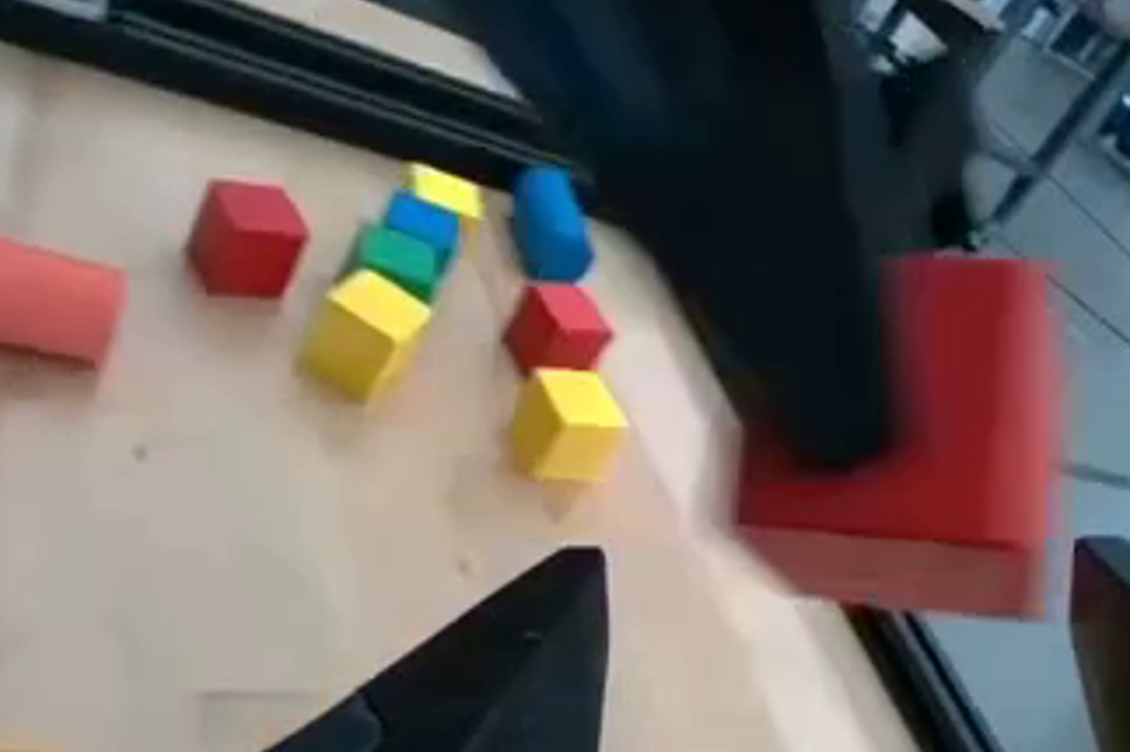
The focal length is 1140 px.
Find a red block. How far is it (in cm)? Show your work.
Location: (939, 435)
Endpoints: (892, 606), (916, 254)
Apparent size = √((916 - 892)² + (606 - 254)²) = 353 px
Real size ≈ 3.6 cm
Distance from the camera = focal length × real size / apparent size = 1140 × 3.6 / 353 = 11.6 cm
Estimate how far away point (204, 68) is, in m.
0.484
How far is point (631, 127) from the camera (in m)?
0.114
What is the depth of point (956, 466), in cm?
10.6
